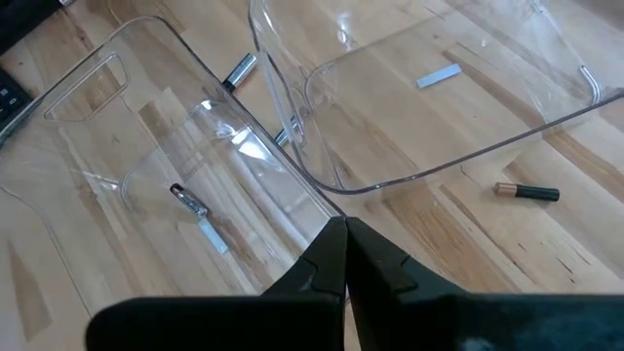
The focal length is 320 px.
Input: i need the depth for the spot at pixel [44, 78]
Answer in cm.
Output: Roughly 38.9cm.
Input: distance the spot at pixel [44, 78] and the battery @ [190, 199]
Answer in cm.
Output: Straight line: 27.3cm.
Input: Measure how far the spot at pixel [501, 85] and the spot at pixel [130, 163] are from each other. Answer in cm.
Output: ~37.2cm
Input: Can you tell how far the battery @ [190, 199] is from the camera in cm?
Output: Roughly 30.5cm from the viewpoint.
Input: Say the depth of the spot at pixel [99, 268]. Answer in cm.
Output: 30.8cm or so.
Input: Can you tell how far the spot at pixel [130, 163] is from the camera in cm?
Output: Roughly 33.3cm.
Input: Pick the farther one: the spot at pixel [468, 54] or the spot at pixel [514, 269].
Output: The spot at pixel [468, 54], it's more distant.
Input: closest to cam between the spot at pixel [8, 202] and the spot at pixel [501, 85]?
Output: The spot at pixel [501, 85] is closer.
